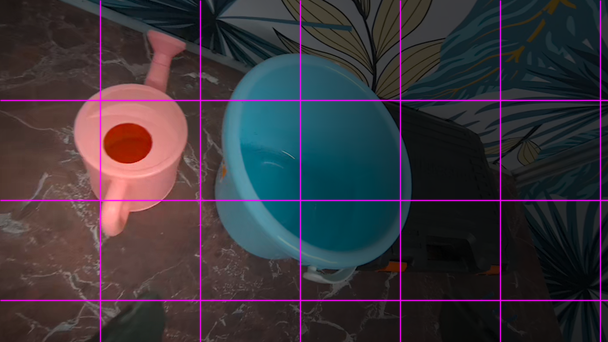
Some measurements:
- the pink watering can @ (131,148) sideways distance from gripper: 17 centimetres left
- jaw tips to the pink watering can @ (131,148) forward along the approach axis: 19 centimetres
